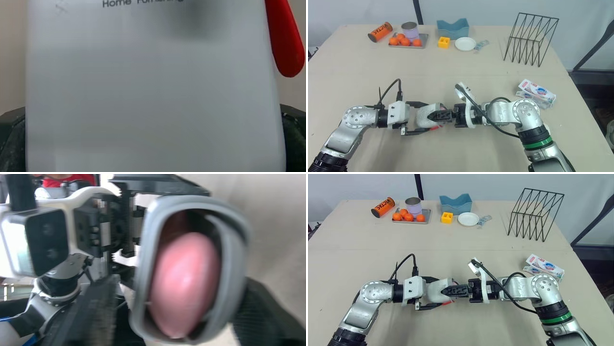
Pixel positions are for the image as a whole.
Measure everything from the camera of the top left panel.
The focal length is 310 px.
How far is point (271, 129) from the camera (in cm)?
6.6
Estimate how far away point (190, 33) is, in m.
0.07
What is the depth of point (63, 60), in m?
0.07
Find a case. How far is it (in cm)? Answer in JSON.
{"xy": [150, 100], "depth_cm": 6.8}
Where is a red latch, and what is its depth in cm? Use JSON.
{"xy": [284, 32], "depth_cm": 8.4}
